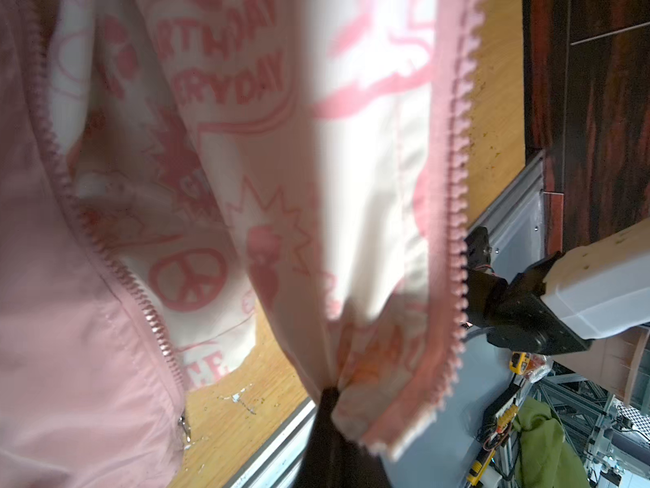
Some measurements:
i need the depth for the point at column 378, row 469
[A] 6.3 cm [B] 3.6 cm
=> [A]
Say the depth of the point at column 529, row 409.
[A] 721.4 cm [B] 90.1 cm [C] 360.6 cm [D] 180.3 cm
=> [B]
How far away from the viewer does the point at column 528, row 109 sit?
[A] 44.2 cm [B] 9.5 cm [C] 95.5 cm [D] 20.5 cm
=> [A]
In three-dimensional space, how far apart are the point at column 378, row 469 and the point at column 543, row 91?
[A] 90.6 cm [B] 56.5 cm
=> [B]
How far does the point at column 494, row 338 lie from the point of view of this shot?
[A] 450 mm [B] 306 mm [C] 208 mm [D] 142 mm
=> [B]
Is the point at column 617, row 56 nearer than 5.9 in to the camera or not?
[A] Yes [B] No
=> [B]
